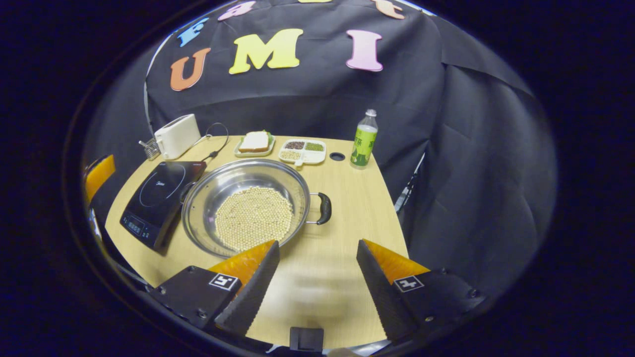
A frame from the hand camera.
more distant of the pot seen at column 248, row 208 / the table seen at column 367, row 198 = The table
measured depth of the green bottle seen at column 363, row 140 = 43 cm
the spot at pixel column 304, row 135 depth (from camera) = 79 cm
